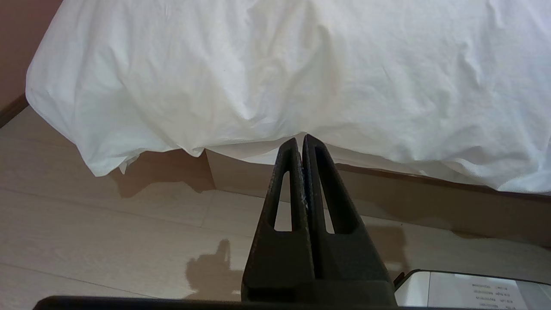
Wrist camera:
[INFO] farther one between the low bed at (x=387, y=189) and the spot at pixel (x=324, y=80): the low bed at (x=387, y=189)
[INFO] the spot at pixel (x=54, y=94) z-depth: 0.460 m
[INFO] depth reading for the spot at pixel (x=379, y=111): 0.379 m
